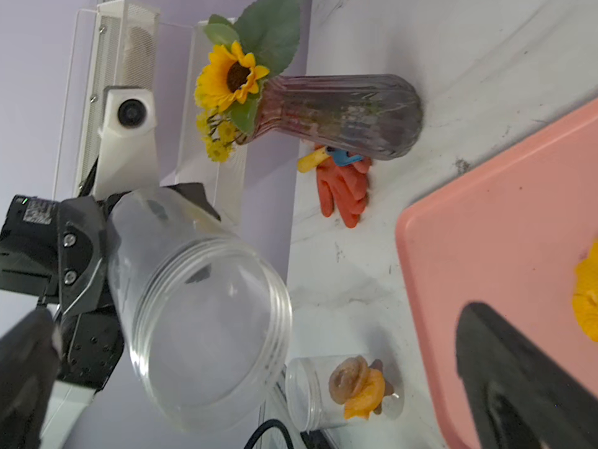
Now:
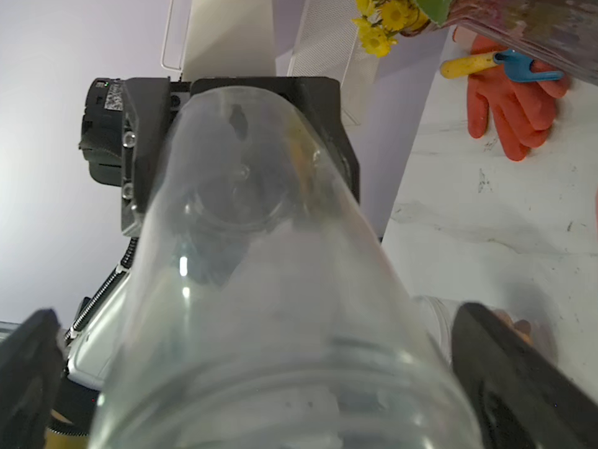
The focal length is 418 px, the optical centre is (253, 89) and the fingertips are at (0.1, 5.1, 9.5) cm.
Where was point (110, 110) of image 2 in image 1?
[27, 222]
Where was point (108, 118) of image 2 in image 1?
[25, 228]
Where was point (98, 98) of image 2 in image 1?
[18, 211]
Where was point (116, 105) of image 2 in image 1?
[34, 218]
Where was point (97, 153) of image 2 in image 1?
[11, 258]
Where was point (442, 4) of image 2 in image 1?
[248, 120]
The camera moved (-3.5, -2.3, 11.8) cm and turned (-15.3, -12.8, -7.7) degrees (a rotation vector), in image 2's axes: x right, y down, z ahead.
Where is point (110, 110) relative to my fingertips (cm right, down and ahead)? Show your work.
In image 1: (27, 222)
Lens distortion: small, but non-square pixels can throw off triangulation
Estimated depth ≈ 27.4 cm
Right of the camera ≈ -9.4 cm
Down from the camera ≈ 1.2 cm
From the fingertips = (right, down, depth) − fingertips = (-9.4, 1.2, 27.4) − (0.1, 5.1, 9.5) = (-9.5, -3.9, 17.9) cm
Is that point where the fingertips would close? no
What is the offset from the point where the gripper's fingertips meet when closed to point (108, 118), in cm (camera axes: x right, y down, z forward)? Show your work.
In image 1: (25, 228)
Lens distortion: small, but non-square pixels can throw off triangulation
Estimated depth ≈ 27.2 cm
Right of the camera ≈ -9.5 cm
Down from the camera ≈ 1.7 cm
From the fingertips = (right, down, depth) − fingertips = (-9.5, 1.7, 27.2) − (0.1, 5.1, 9.5) = (-9.6, -3.4, 17.7) cm
Is that point where the fingertips would close? no
